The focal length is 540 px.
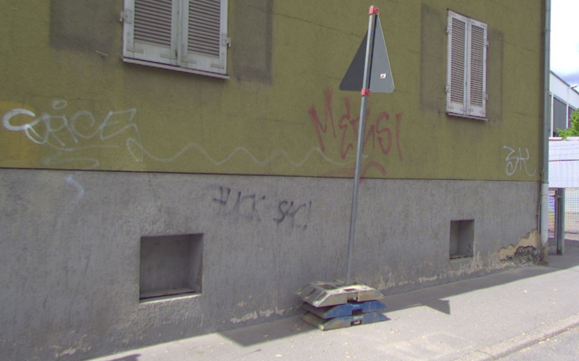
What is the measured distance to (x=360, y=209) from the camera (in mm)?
6032

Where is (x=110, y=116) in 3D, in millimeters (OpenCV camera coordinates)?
(-1385, -475, 4213)

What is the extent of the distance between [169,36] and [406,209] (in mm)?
3536

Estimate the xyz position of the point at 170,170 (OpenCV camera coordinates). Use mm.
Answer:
(-995, -85, 4549)

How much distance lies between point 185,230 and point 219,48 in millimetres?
1569

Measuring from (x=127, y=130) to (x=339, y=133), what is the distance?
93.2 inches

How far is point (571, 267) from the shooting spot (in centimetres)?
859

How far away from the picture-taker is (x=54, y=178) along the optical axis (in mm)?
3921

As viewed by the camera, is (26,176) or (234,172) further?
(234,172)

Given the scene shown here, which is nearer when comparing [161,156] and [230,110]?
[161,156]

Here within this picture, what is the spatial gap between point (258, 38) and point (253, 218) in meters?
1.63

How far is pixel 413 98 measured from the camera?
6626 millimetres

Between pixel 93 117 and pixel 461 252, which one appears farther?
pixel 461 252

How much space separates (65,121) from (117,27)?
832 millimetres

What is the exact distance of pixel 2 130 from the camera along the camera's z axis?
3709mm

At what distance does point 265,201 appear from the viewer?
5.17 m

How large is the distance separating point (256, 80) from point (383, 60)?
1.88m

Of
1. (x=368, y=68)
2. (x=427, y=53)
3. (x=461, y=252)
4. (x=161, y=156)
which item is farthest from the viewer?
(x=461, y=252)

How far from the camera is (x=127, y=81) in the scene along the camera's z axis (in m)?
4.28

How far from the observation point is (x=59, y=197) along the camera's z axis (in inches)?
157

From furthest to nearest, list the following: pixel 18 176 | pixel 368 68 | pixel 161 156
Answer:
pixel 368 68, pixel 161 156, pixel 18 176

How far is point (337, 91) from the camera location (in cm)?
579

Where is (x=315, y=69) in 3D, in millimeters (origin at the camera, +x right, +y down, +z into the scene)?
(267, -1100, 5587)
